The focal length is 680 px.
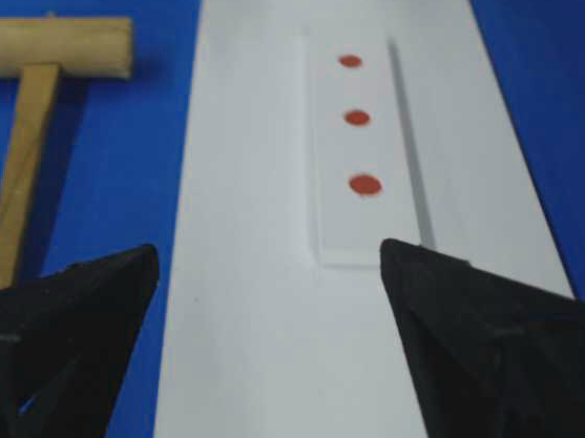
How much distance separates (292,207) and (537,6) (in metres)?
0.317

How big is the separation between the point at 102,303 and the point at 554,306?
7.4 cm

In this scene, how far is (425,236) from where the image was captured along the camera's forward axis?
0.409m

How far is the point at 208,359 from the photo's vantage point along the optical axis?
0.344 metres

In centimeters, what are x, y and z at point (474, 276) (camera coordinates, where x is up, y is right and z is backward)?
(-1.0, 3.1, -11.7)

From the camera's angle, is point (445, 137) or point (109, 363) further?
point (445, 137)

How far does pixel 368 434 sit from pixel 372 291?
0.083 meters

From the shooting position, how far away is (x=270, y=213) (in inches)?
16.19

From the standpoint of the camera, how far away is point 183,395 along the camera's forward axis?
1.086 feet

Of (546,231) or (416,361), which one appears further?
(546,231)

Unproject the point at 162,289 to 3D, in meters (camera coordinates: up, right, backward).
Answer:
(-0.038, -0.071, -0.371)

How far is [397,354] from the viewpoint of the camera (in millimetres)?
354

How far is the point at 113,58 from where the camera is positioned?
1.520 ft

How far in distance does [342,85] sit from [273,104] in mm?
50

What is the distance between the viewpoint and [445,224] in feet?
1.368

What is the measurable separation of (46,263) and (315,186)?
167 mm

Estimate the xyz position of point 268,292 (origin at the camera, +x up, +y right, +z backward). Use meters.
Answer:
(-0.040, -0.013, -0.374)

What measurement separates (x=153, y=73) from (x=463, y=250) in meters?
0.254

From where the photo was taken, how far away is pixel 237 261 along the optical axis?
387 millimetres

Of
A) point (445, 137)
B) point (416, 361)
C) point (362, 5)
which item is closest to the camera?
point (416, 361)

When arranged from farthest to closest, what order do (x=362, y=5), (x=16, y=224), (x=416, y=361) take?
(x=362, y=5), (x=16, y=224), (x=416, y=361)

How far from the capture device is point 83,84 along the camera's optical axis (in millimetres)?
482

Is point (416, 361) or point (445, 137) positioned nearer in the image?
point (416, 361)
